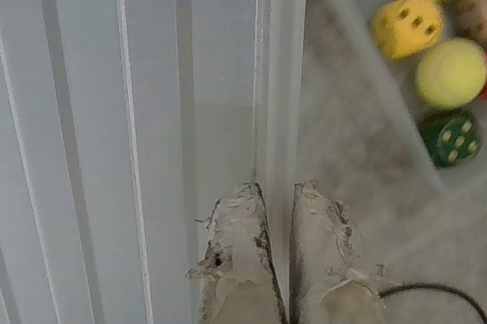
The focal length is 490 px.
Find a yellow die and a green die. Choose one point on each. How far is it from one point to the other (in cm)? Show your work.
Yellow die: pixel (407, 24), depth ~ 45.7 cm
Green die: pixel (446, 128), depth ~ 48.6 cm
Gap across the image ~ 10.6 cm
Depth gap = 48.6 - 45.7 = 2.9 cm
Straight-line distance = sqrt(gap across the image**2 + depth gap**2) = sqrt(10.6**2 + 2.9**2) = 11.0 cm
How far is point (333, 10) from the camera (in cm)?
50.3
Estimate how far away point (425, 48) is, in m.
0.496
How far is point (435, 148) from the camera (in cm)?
49.4
